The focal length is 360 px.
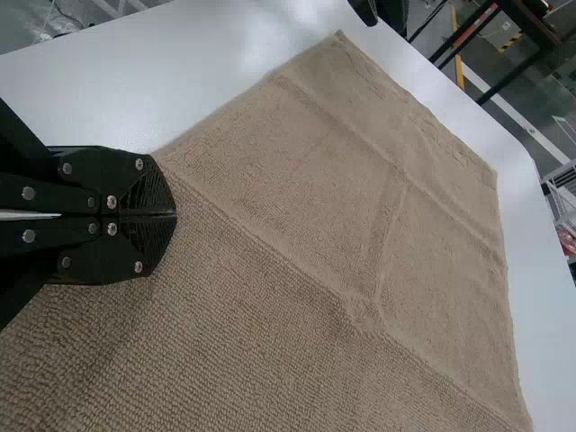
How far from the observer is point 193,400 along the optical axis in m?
0.160

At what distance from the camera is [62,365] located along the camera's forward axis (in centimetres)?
14.2

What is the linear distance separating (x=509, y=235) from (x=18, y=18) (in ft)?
5.440

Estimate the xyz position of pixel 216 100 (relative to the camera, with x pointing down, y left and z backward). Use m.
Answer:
(-0.091, 0.061, -0.284)

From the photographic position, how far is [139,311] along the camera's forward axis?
0.167m

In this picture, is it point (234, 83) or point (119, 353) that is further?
point (234, 83)

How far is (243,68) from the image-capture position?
1.084 ft

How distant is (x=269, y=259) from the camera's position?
0.219m

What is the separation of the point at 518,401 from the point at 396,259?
0.484ft

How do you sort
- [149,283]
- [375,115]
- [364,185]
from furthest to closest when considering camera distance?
[375,115] → [364,185] → [149,283]

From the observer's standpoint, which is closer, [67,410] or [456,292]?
[67,410]

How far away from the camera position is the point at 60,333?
0.483ft

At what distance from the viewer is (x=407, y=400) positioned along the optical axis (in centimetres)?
22.3

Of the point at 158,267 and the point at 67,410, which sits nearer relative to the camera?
the point at 67,410

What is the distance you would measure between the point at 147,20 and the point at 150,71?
6.7cm

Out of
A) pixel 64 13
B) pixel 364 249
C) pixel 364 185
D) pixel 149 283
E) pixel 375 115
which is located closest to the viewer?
pixel 149 283

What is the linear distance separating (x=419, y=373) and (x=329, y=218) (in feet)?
0.411

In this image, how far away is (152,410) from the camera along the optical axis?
0.150 metres

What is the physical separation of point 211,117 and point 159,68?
0.057 m

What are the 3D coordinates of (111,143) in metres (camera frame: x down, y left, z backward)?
(-0.042, 0.108, -0.210)

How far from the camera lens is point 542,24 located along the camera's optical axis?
1.443 m

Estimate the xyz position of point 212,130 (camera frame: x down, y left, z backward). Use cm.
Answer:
(-6.0, 5.7, -25.7)

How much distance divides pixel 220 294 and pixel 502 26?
658.4 centimetres
